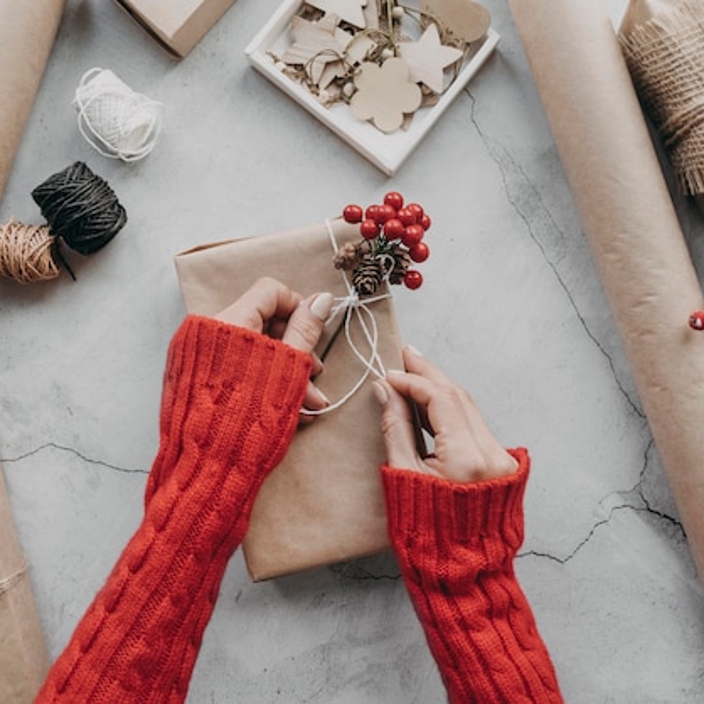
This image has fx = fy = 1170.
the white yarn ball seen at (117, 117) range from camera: 849 mm
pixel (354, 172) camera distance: 885 mm
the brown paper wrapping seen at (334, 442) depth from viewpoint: 812 mm
